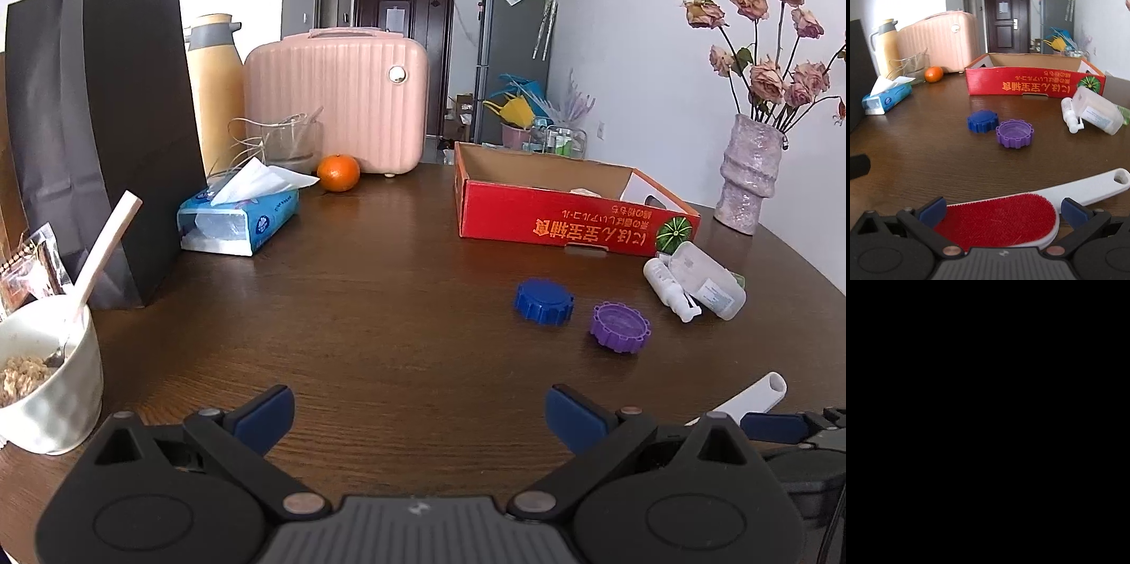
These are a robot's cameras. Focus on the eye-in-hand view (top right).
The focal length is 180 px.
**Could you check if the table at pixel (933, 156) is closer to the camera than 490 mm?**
yes

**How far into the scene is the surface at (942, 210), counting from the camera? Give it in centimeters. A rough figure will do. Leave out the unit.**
11

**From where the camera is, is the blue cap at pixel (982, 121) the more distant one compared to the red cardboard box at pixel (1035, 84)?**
no

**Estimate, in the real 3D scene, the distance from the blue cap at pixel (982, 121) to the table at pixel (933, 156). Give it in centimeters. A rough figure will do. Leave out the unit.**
10

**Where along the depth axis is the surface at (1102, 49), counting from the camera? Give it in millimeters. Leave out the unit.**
1307

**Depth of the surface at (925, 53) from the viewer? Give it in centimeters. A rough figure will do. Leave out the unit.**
58

